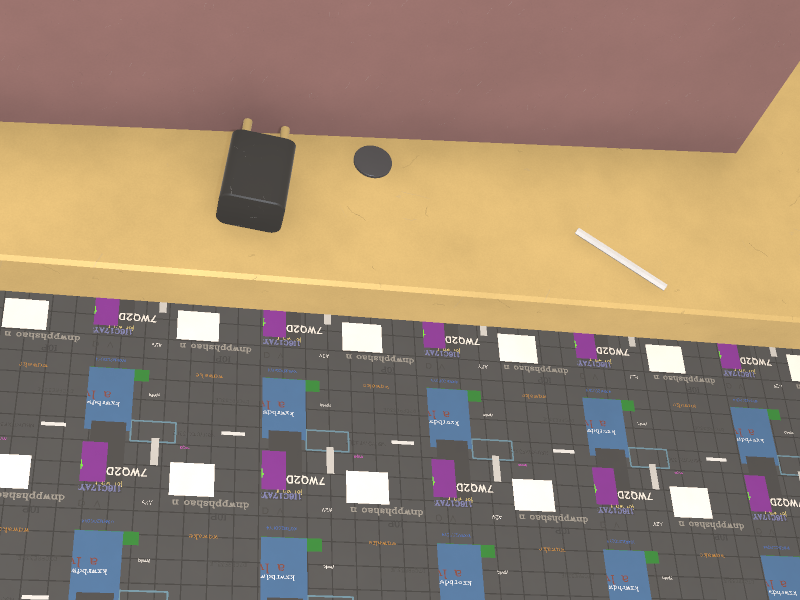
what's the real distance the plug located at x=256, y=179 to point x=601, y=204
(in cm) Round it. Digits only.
19
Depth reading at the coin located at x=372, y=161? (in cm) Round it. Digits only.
66
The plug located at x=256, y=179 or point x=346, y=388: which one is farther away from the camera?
point x=346, y=388
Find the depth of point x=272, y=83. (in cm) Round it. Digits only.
63
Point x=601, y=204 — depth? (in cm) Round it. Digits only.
69
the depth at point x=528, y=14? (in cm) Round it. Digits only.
61
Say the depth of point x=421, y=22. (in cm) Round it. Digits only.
61
